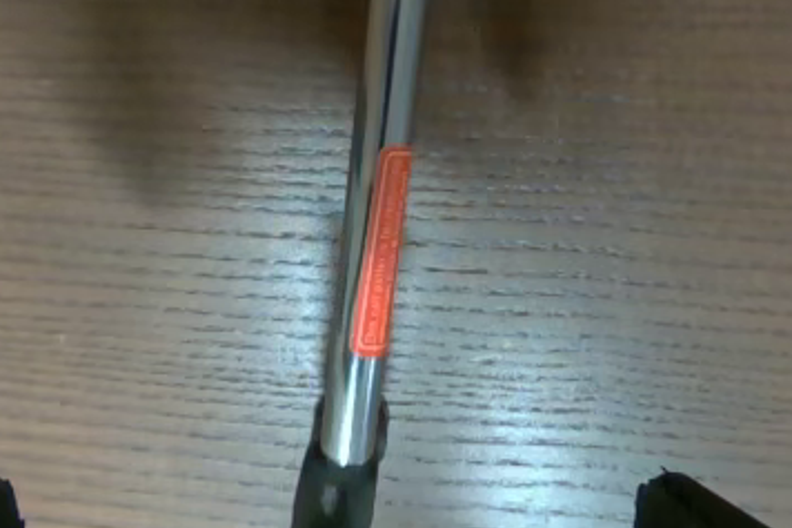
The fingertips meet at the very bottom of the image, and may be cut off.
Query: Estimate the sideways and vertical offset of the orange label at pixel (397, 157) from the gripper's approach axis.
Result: 0.8 centimetres right and 3.6 centimetres up
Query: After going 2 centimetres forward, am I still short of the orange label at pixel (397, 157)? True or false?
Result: true
